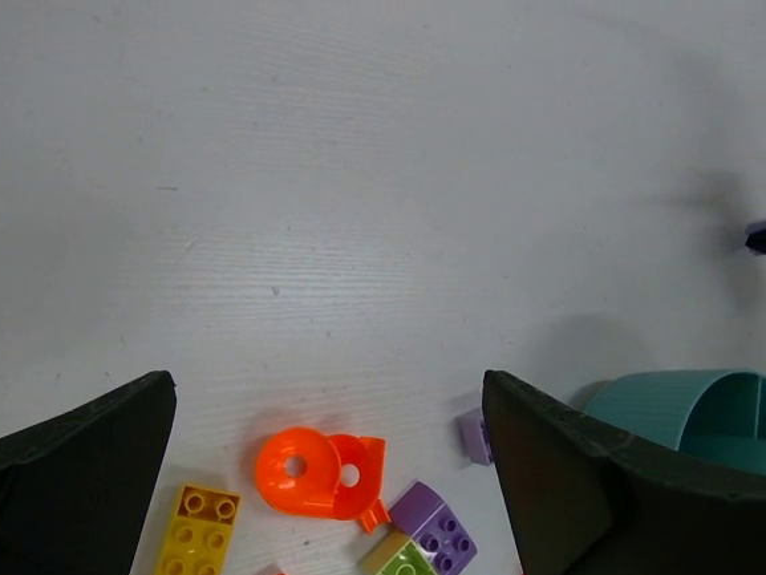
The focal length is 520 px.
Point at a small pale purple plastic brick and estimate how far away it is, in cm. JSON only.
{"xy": [418, 514], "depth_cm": 31.2}
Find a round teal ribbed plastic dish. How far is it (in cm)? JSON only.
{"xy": [676, 408], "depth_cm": 30.8}
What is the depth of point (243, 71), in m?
0.312
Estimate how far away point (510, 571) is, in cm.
35.4
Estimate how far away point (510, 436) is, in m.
0.126
